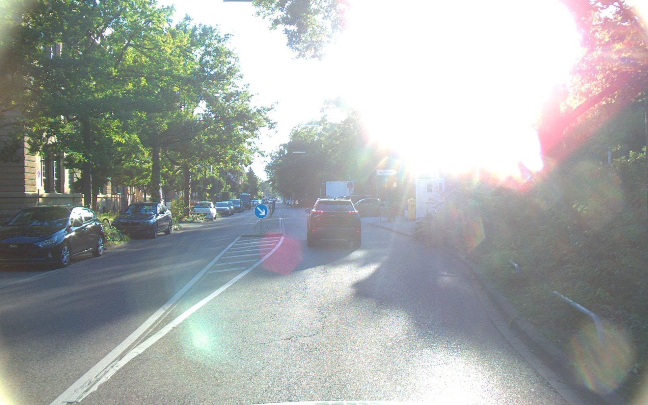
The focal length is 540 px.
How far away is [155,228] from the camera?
2324 cm

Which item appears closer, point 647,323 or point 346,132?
point 647,323

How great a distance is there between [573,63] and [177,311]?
11.8 metres

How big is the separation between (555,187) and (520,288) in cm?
269

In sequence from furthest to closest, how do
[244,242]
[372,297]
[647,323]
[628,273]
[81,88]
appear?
[244,242] > [81,88] > [372,297] > [628,273] > [647,323]

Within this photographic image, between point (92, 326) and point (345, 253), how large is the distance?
9365 millimetres

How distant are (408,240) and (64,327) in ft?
50.9

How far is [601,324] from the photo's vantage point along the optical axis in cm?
611

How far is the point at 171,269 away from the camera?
12343 millimetres

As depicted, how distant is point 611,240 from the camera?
7.30 m

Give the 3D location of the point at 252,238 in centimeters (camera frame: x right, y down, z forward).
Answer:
(-295, 145, 2101)

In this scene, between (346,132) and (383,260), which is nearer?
(383,260)

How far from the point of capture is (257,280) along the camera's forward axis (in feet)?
34.1

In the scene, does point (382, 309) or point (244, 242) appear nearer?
point (382, 309)

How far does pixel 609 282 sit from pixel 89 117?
14472 mm

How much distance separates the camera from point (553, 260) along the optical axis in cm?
1009

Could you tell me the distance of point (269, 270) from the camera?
11952 millimetres

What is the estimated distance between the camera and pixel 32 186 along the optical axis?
36.8 metres

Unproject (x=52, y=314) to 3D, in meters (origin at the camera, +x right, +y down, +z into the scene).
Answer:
(-3.86, 1.53, 7.60)

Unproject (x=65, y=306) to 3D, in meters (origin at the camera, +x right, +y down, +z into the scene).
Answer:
(-3.93, 1.52, 8.10)

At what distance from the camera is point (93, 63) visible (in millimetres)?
16488

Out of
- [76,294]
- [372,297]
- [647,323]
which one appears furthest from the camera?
[76,294]

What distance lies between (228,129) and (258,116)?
288 cm
